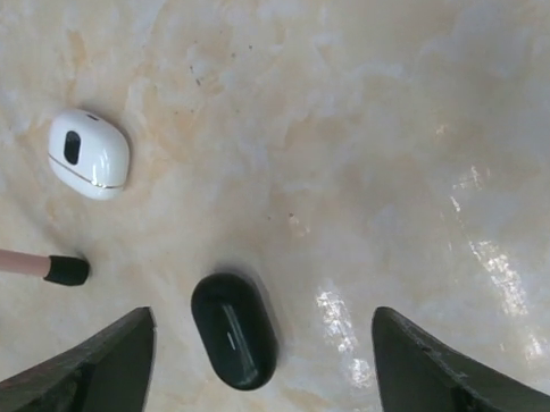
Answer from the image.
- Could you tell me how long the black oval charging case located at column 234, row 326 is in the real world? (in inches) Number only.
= 2.5
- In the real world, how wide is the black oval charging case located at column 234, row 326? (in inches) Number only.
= 1.5
